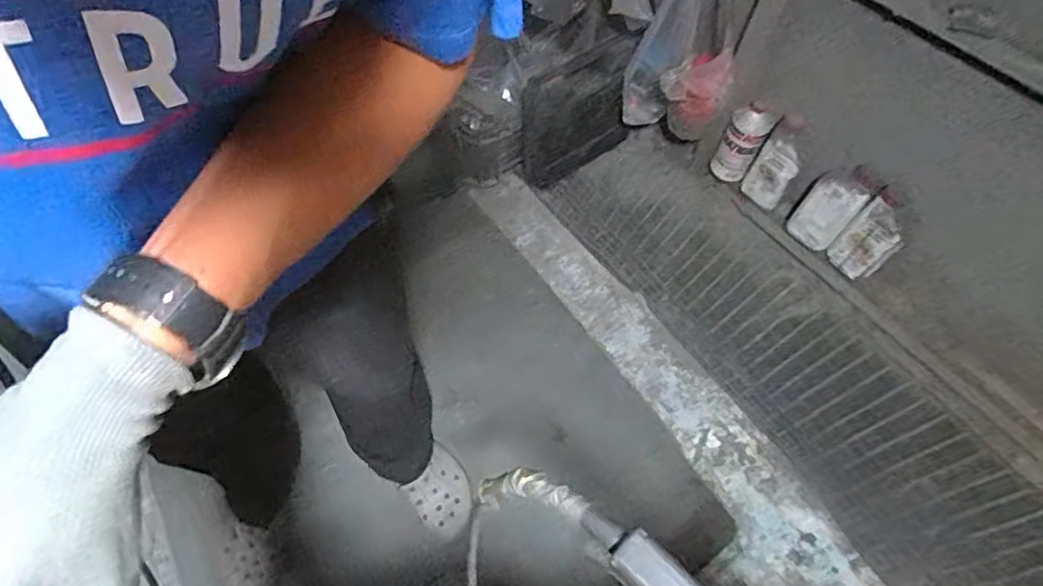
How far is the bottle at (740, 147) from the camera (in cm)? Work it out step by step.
Endpoints: (763, 104), (717, 179)
True span ≈ 20.1 cm
Span in the image = √((763 - 717)² + (179 - 104)²) = 88 px
Focal length ≈ 630 px
Distance from the camera = focal length · true span / span in the image = 630 · 20.1 / 88 = 143.9 cm
